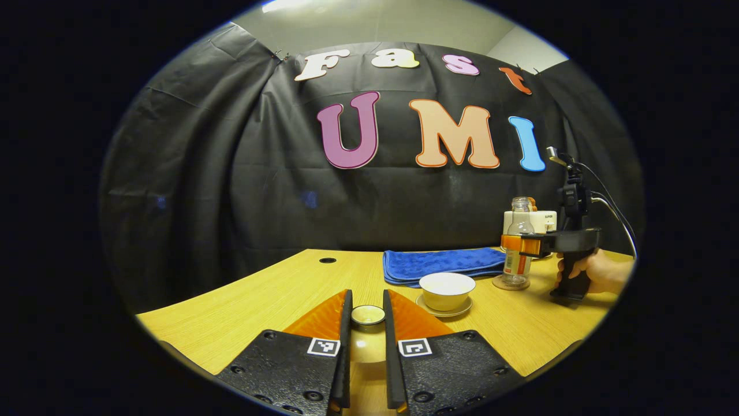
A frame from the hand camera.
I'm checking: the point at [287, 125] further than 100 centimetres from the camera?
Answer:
Nope
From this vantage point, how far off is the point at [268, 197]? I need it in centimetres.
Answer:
63.0 centimetres from the camera.
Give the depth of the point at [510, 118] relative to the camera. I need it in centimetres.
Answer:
About 54.6 centimetres.
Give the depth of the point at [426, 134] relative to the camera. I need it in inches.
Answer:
Roughly 23.2 inches.
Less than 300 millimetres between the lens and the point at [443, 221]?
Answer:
Nope
